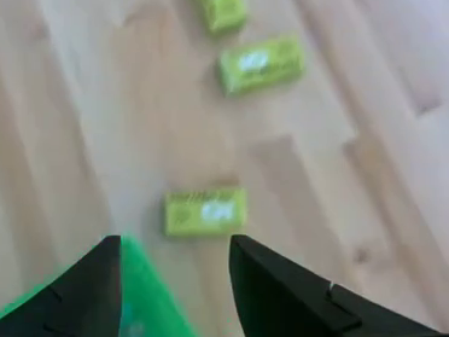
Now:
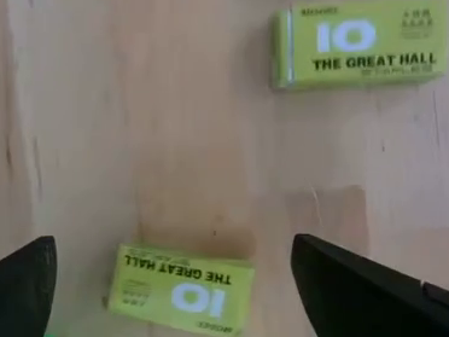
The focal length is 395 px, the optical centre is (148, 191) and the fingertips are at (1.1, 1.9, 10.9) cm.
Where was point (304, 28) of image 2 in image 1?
[232, 61]
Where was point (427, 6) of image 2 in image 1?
[287, 39]
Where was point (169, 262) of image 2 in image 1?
[195, 195]
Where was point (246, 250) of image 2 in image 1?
[236, 183]
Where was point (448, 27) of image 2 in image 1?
[302, 48]
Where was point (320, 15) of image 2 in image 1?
[238, 53]
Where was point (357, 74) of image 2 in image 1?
[264, 77]
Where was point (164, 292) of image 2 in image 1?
[197, 211]
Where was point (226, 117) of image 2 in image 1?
[204, 115]
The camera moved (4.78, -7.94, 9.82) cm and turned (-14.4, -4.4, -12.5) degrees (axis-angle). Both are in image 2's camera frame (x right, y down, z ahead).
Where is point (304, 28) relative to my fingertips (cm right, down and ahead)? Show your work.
In image 1: (232, 61)
Lens distortion: small
With the camera's turn undone = (232, 61) rotated by (14.4, 4.4, 12.5) degrees = (319, -36)
Disparity in y = -36 - 28 = -64 px
Pixels from centre = -36 - 191 = -227 px
Depth = (focal length * move down - pixels from centre * move ahead) / disparity = (395 * (-7.94) - (-227) * 9.82) / (-64) = (-3136.3 - (-2229.14)) / (-64) = -907.16 / (-64) = 14.2 cm
Right of the camera = (x - centre x) * depth / focal length = (304 - 148) * 14.2 / 395 = 5.6 cm
Down from the camera = (y - centre y) * depth / focal length = (28 - 191) * 14.2 / 395 = -5.9 cm
Offset = (right, down, depth) - fingertips = (5.6, -5.9, 14.2) - (1.1, 1.9, 10.9) = (4.5, -7.8, 3.3) cm
Between the fingers? no
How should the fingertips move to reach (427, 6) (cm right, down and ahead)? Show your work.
In image 1: (287, 39)
Lens distortion: small
With the camera's turn undone = (287, 39) rotated by (14.4, 4.4, 12.5) degrees = (391, -52)
Disparity in y = -52 - 6 = -58 px
Pixels from centre = -52 - 191 = -243 px
Depth = (focal length * move down - pixels from centre * move ahead) / disparity = (395 * (-7.94) - (-243) * 9.82) / (-58) = (-3136.3 - (-2386.26)) / (-58) = -750.04 / (-58) = 12.9 cm
Right of the camera ≈ 9.3 cm
Down from the camera ≈ -6.1 cm
Offset = (right, down, depth) - fingertips = (9.3, -6.1, 12.9) - (1.1, 1.9, 10.9) = (8.2, -8.0, 2.0) cm
Between the fingers? no
